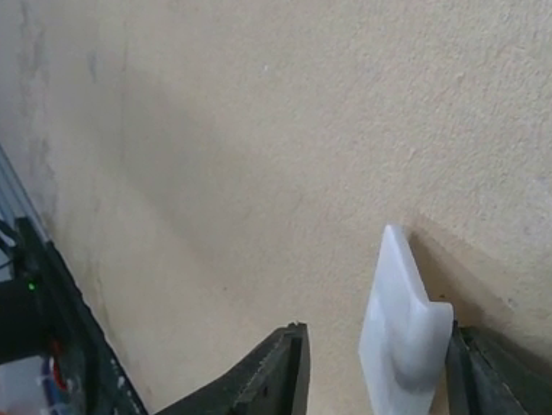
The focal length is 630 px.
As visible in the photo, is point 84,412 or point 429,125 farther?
point 84,412

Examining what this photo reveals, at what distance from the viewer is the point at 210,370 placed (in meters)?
0.29

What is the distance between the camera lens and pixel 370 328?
0.17 metres

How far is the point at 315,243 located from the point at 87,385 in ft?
1.04

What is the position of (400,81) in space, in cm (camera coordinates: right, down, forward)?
(3.2, -3.2, 15.6)

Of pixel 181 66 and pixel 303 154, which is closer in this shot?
pixel 303 154

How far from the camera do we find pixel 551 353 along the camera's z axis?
0.13 meters

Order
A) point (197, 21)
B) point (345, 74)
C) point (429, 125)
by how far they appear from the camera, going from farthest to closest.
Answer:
point (197, 21) → point (345, 74) → point (429, 125)

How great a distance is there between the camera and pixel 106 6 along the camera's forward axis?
13.18 inches

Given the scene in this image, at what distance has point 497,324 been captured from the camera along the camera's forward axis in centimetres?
14.0

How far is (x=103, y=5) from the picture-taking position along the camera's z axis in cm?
34.0

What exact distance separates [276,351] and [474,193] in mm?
60

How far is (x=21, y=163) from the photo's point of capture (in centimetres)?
59.3

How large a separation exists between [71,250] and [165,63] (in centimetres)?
24.3

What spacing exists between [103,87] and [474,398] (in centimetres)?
30.6

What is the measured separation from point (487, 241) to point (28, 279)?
1.497ft

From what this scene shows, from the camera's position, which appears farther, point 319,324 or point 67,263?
point 67,263

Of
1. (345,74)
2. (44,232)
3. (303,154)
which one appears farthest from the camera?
(44,232)

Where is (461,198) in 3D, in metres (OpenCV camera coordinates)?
(0.044, -0.002, 0.144)

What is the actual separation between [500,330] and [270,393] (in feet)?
0.22

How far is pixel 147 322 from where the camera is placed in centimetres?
36.2

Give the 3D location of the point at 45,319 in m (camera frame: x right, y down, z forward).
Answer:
(-0.171, 0.085, 0.512)

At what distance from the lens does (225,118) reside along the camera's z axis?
0.24 m
